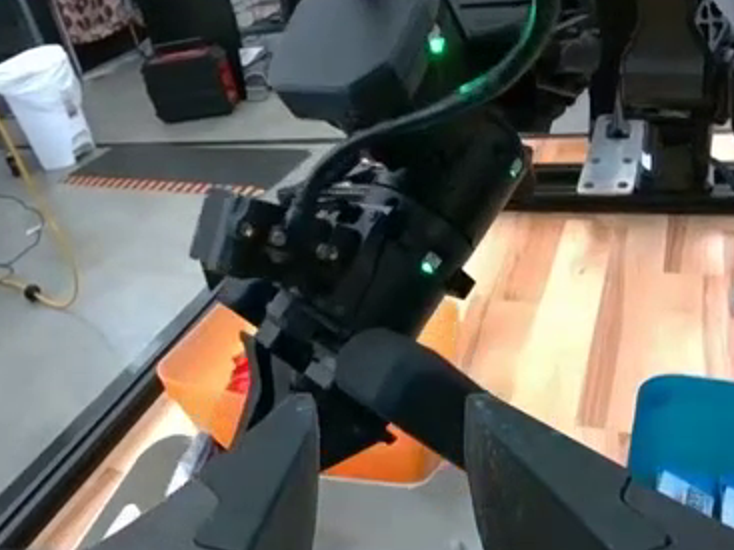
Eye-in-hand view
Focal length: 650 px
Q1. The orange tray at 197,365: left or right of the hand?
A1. left

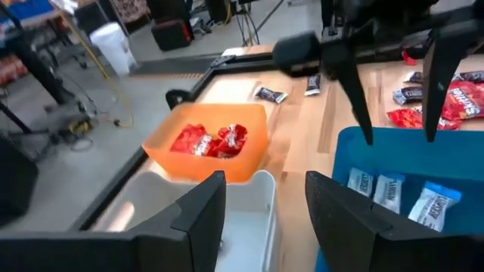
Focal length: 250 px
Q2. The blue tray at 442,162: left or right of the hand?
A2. right

